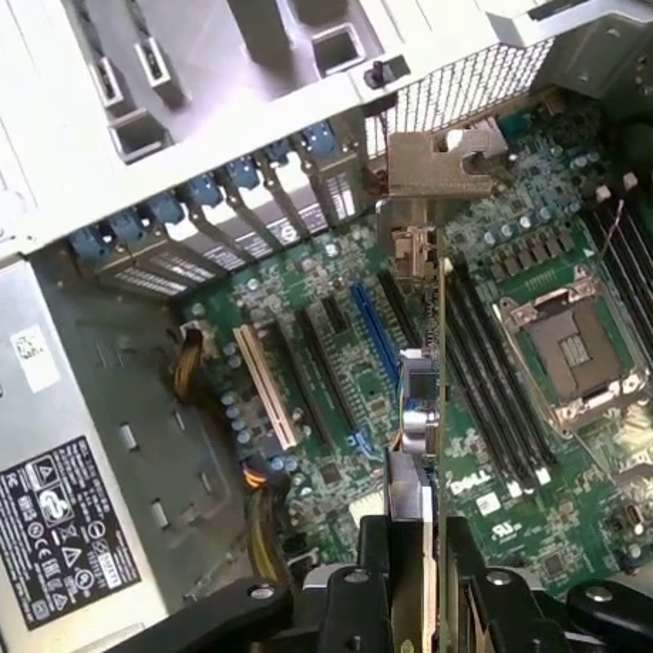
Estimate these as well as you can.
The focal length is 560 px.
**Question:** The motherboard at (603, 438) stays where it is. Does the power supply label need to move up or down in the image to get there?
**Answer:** up

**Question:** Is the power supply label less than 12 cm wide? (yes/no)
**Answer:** yes

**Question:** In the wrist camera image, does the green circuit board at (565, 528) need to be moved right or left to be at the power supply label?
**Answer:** left

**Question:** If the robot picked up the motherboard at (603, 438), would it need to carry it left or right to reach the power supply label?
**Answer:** left

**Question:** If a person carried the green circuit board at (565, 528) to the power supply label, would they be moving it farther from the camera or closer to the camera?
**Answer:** closer

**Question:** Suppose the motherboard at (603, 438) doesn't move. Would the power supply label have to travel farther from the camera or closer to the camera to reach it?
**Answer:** farther

